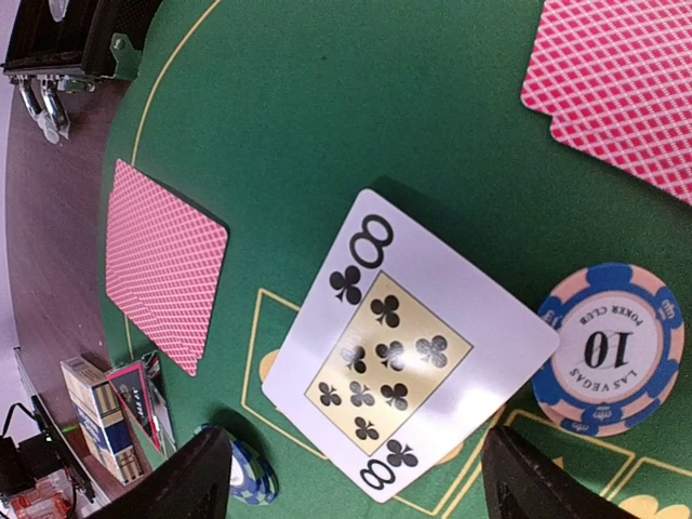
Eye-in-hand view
For the spot at x=194, y=456 and the spot at x=69, y=119, which is farther from the camera?
A) the spot at x=69, y=119 B) the spot at x=194, y=456
A
Camera-wise, the spot at x=63, y=437 or the spot at x=562, y=15, which is closer?
A) the spot at x=63, y=437 B) the spot at x=562, y=15
B
What's the 3D distance the spot at x=496, y=224 to the spot at x=50, y=125?
A) 285 mm B) 164 mm C) 861 mm D) 495 mm
A
